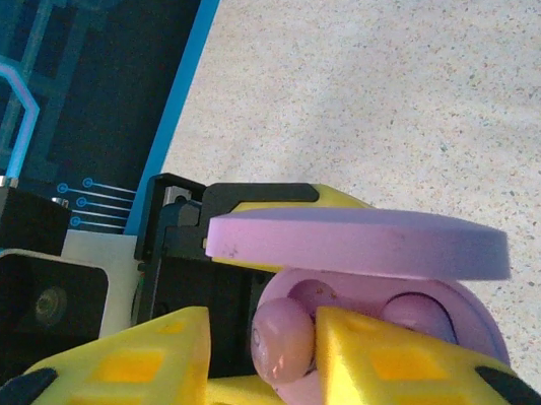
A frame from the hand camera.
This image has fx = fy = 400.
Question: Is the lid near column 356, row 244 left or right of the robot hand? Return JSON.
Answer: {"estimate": "right"}

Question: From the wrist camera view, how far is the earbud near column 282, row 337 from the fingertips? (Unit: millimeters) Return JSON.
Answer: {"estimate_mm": 5}

